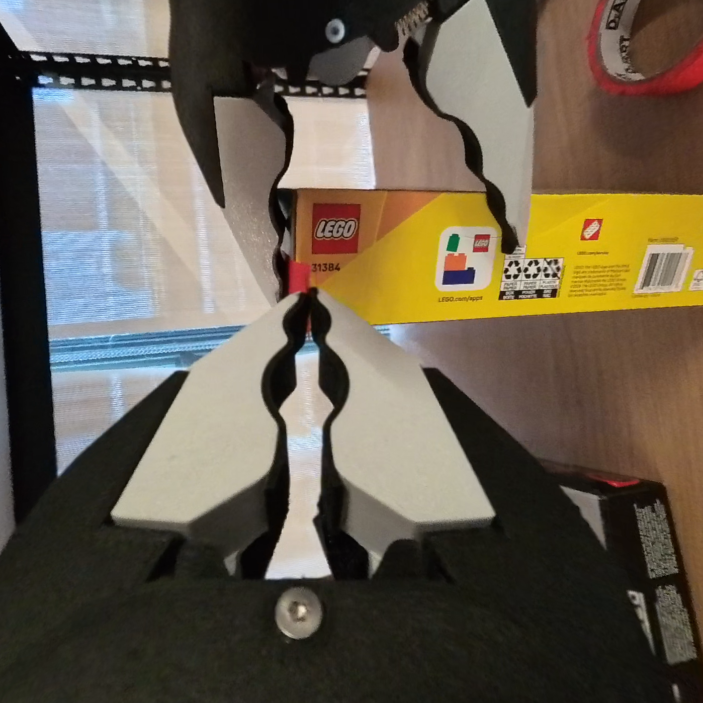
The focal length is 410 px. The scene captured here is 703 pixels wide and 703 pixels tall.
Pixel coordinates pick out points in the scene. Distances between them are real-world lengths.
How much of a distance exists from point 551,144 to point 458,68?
0.934 ft

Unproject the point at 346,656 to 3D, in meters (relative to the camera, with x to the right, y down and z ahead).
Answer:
(-0.001, 0.035, 0.049)

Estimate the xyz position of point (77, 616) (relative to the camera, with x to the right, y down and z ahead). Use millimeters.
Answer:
(-34, 33, 49)

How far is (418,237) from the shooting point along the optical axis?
7.10 inches

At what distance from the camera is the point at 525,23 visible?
124 millimetres

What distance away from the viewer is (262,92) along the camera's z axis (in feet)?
0.456

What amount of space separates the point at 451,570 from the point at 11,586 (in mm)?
62

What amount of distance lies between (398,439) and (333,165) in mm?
716

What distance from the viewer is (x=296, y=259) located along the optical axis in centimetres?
16.6

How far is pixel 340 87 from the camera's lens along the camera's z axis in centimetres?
69.8

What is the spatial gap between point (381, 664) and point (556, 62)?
1.457ft

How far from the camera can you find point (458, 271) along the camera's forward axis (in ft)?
0.636

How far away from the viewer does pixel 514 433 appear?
0.457m

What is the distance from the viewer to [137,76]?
591 mm

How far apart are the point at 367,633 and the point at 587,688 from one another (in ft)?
0.078

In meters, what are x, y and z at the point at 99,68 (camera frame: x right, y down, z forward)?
(-0.391, -0.441, 0.568)

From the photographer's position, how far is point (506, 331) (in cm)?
44.9
